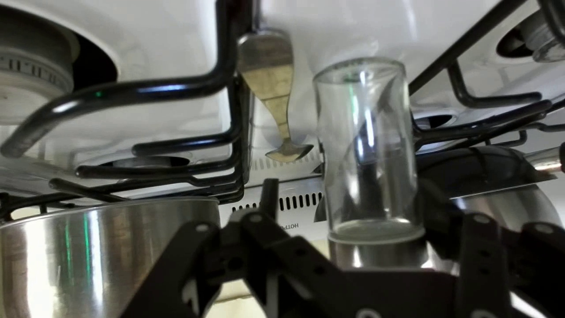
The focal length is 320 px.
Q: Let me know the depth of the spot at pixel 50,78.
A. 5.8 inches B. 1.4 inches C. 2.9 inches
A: A
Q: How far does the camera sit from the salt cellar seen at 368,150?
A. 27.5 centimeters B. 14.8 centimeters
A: B
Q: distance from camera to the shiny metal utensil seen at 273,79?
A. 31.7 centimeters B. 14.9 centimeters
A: B
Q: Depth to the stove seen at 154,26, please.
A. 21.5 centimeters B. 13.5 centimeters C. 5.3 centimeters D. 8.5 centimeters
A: B
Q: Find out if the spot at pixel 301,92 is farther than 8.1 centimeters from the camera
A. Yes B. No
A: A
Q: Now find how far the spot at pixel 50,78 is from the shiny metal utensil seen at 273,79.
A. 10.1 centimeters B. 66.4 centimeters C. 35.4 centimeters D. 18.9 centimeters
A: A
